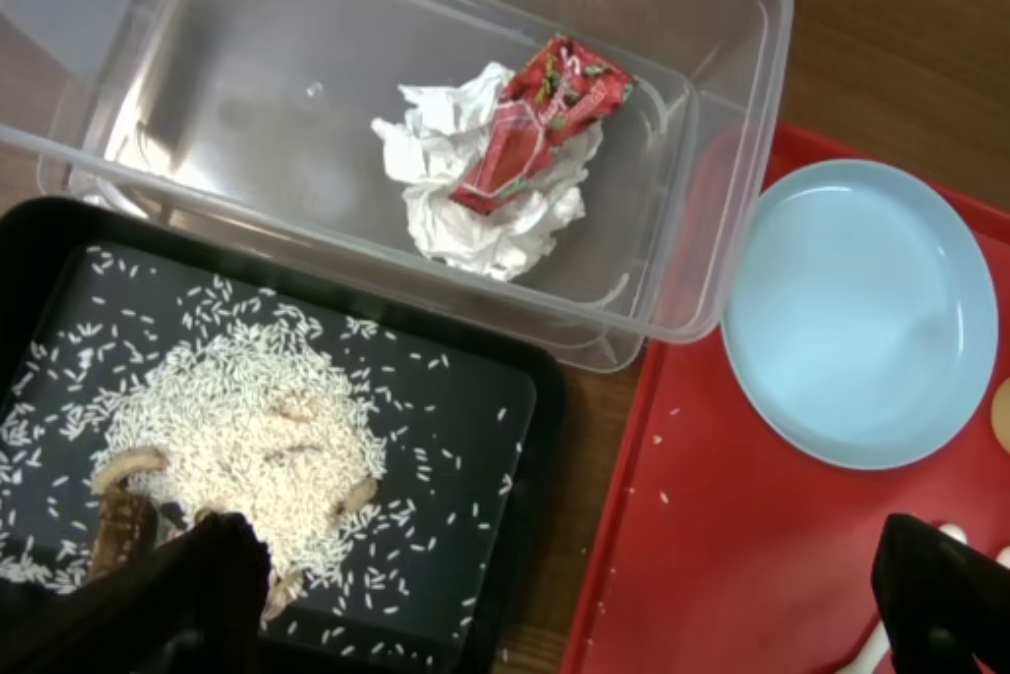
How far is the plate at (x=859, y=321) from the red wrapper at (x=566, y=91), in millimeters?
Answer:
225
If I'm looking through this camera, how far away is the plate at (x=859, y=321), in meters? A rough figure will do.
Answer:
0.39
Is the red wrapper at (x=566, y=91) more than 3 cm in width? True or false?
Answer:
True
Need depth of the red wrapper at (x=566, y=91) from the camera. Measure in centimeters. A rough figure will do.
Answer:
35
